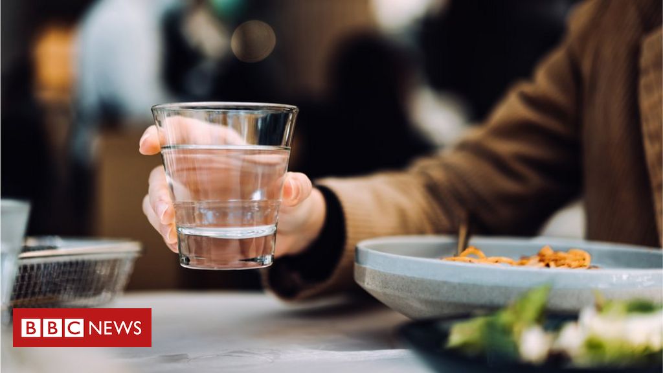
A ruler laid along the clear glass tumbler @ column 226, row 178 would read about 9.4 centimeters.
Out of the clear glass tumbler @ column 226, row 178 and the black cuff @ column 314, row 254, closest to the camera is the clear glass tumbler.
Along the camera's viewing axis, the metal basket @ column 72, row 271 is 63.1 centimeters out.
